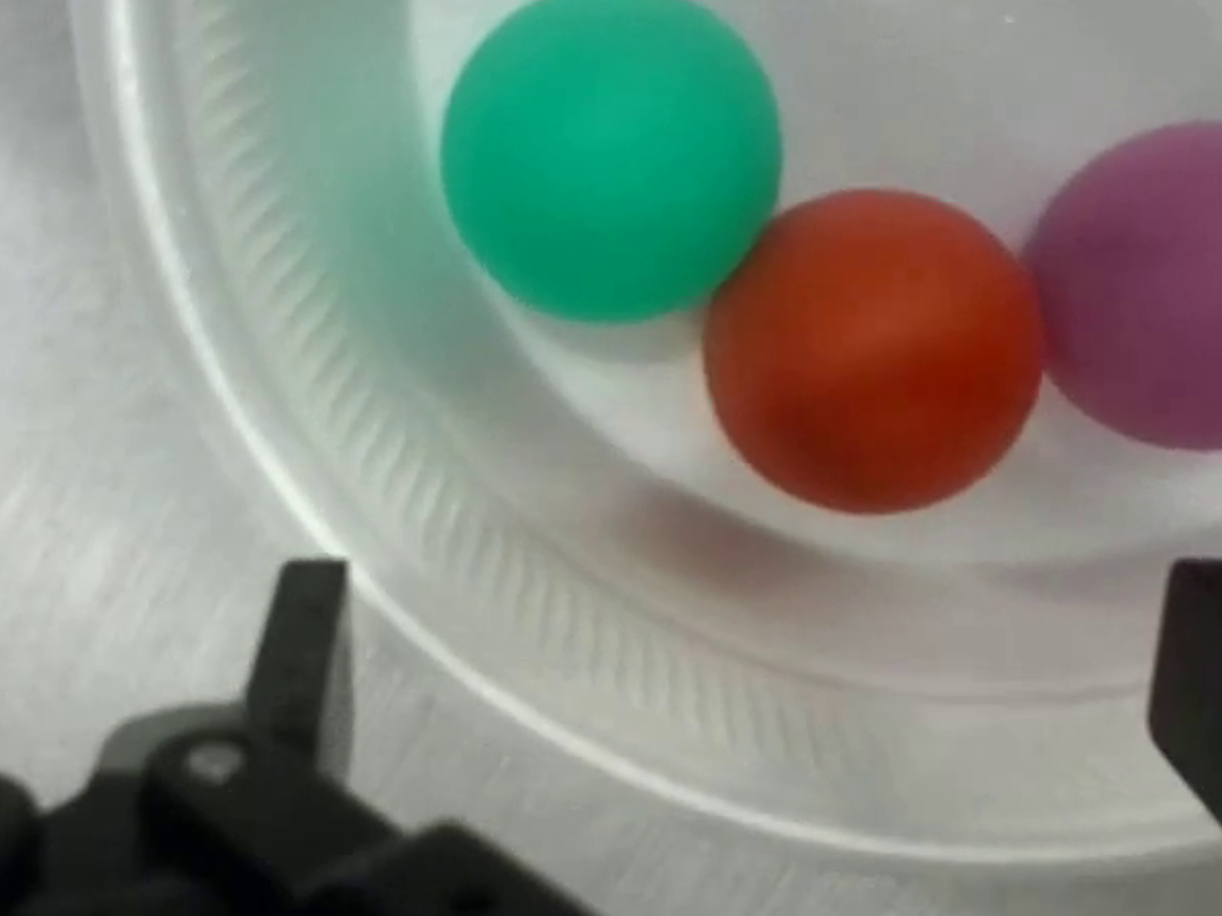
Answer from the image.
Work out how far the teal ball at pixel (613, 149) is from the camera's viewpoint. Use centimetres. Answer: About 16.7 cm.
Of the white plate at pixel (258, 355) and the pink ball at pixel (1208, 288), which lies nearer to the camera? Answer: The pink ball.
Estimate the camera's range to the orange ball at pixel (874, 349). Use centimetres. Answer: About 16.6 cm.
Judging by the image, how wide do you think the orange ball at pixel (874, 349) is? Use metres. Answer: About 0.037 m.
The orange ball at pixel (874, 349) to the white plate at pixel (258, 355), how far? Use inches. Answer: About 2.9 in.
